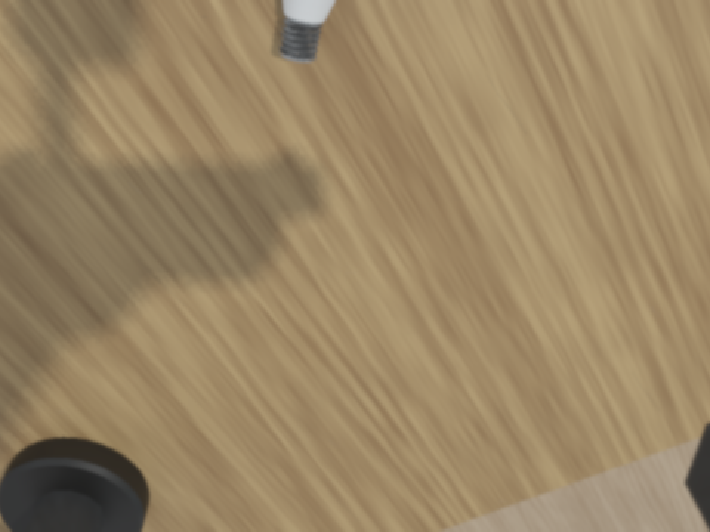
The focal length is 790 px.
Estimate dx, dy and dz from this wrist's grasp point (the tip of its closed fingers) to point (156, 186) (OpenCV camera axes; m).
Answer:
(-0.091, -0.063, 0.276)

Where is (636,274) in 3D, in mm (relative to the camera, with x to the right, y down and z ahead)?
(144, 4, 412)

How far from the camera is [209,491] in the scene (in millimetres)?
493

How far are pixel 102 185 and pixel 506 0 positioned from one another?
0.672ft

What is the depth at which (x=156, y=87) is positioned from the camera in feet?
1.165

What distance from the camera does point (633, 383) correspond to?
0.451 m

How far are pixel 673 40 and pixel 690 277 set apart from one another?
126mm

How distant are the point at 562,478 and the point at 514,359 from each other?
10.0 centimetres

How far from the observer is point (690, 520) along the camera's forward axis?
1578 mm

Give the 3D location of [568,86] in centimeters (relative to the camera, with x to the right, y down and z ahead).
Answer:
(9.5, -8.0, 35.9)

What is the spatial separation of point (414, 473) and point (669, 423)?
0.150 metres

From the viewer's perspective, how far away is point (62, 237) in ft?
1.296

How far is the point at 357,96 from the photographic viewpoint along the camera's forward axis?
0.359 meters

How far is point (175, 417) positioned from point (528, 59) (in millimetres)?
277

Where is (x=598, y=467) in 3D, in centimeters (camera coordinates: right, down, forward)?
(14.6, 12.2, 48.5)

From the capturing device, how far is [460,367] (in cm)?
44.3

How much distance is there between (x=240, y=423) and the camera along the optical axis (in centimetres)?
46.3

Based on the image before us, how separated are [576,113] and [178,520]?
1.140 feet

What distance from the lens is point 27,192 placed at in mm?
382
